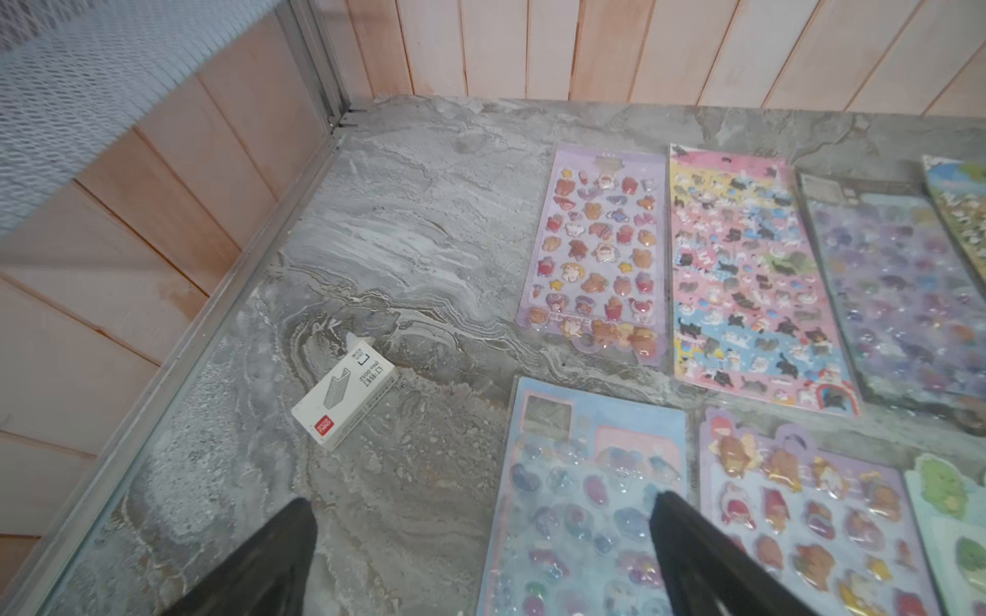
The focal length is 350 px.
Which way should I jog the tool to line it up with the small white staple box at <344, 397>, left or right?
left
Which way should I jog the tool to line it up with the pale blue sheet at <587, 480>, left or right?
right
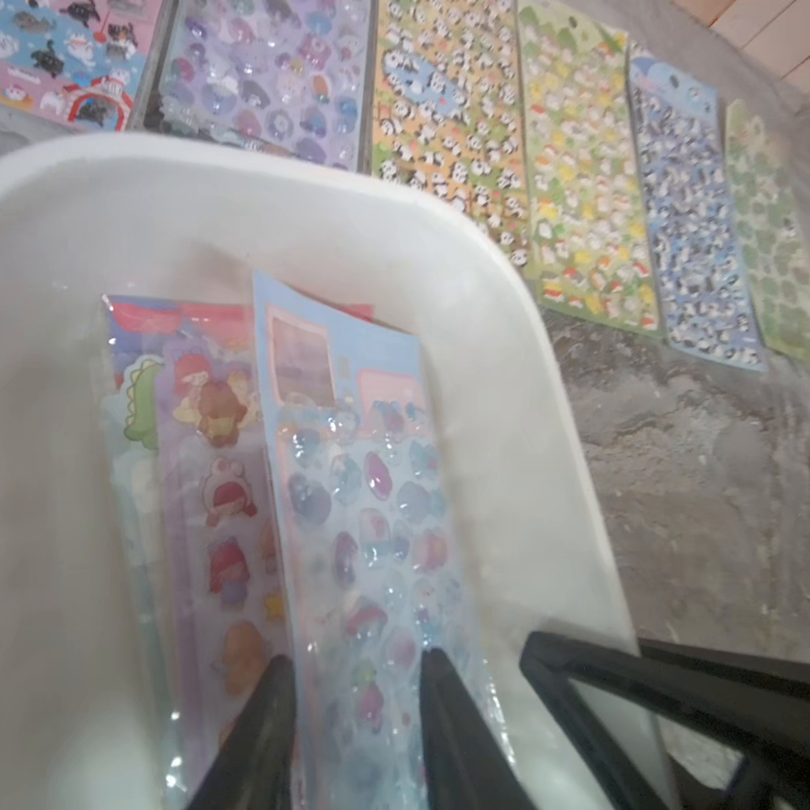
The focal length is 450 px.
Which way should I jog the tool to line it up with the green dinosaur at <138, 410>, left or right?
left
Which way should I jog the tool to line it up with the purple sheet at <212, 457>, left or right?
left
